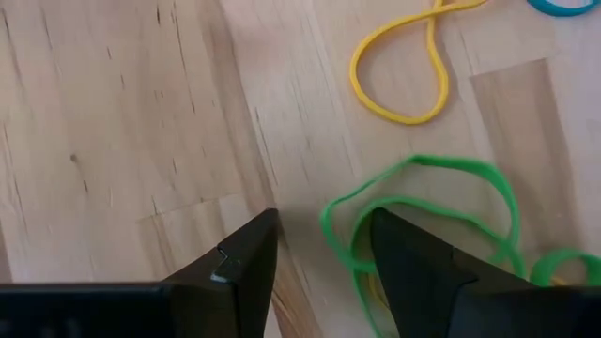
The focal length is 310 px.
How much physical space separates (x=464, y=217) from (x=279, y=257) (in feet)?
0.231

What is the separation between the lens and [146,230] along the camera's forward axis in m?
0.111

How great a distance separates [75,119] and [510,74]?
0.544 feet

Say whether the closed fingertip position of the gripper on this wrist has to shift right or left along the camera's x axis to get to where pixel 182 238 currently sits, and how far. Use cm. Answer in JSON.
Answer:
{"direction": "left", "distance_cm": 5.4}

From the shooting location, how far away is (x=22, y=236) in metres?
0.110

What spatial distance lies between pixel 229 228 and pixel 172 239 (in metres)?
0.021

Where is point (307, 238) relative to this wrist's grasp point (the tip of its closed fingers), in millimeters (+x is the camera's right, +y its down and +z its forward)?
(-8, 5, 2)

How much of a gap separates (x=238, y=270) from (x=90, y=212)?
0.266 ft

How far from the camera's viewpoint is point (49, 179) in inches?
4.37

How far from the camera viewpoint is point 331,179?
0.371 ft

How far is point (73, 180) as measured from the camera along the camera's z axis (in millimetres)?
111

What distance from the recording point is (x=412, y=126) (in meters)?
0.115

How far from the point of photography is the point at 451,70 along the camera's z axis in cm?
11.6

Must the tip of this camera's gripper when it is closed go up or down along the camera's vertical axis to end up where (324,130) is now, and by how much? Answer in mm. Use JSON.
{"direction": "up", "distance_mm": 34}

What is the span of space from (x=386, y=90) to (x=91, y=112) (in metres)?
0.111

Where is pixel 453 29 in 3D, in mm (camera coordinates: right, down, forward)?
(58, -55, 116)

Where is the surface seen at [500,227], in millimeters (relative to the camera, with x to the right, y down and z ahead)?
(75, 21, 113)

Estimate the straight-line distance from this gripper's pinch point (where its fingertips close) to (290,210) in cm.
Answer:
1.6

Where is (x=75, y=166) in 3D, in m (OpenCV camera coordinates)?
(-0.084, -0.002, 0.111)

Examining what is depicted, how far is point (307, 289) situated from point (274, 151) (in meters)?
0.052

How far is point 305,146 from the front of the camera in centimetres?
11.3

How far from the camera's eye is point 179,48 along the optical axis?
0.114 metres
